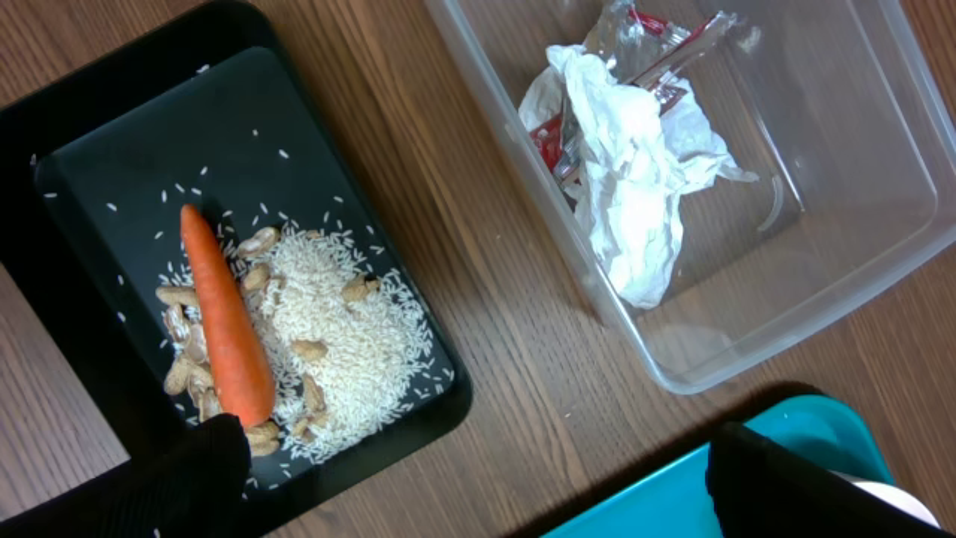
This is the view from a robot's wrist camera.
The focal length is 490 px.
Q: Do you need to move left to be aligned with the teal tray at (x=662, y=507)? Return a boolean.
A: false
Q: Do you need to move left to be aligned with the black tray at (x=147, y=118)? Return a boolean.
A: true
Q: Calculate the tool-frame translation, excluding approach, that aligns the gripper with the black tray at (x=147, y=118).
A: left: 0.201m, then up: 0.027m
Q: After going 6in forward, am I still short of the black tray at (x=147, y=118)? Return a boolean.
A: true
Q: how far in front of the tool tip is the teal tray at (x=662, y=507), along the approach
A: 0.155m
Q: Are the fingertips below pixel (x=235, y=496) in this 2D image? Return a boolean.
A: false
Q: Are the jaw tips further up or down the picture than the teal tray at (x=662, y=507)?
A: up
